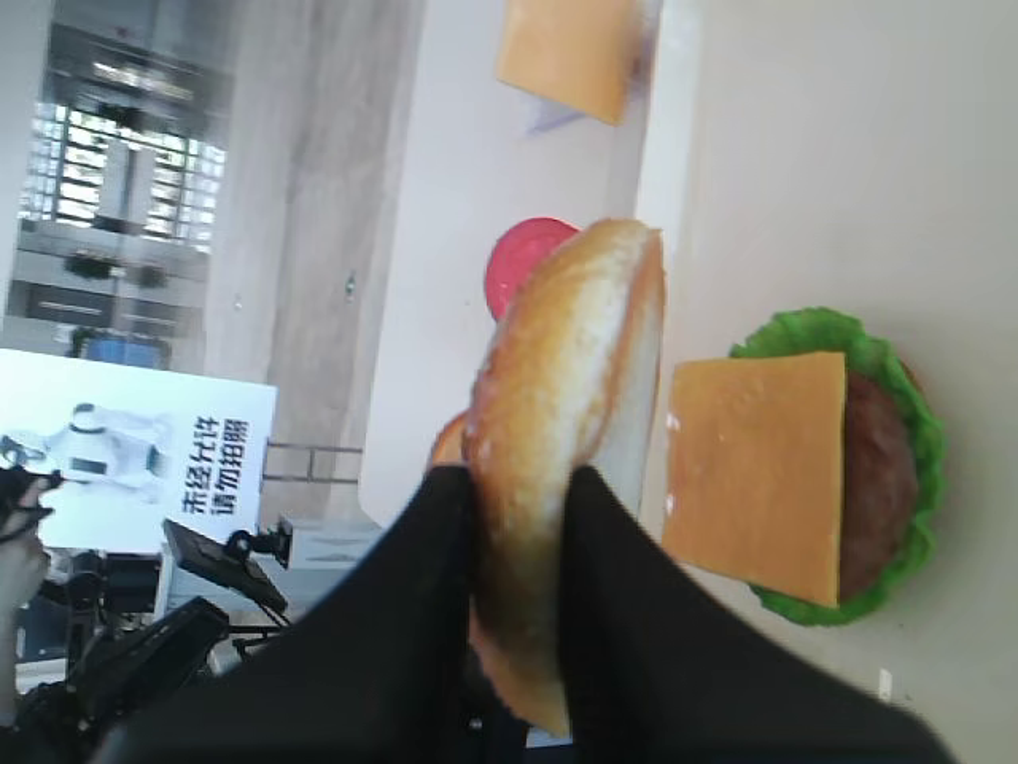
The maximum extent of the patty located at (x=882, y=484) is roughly 0.064 m.
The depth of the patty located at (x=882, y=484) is 0.261 m.
